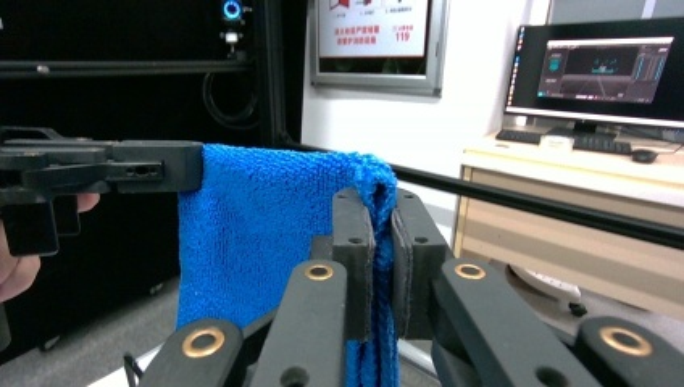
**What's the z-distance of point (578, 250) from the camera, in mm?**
1137 mm

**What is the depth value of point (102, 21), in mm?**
1028 mm

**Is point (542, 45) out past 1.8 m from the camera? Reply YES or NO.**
NO

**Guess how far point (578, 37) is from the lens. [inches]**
50.5 in

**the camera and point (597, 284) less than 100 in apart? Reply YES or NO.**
YES

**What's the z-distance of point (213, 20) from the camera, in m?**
1.284 m

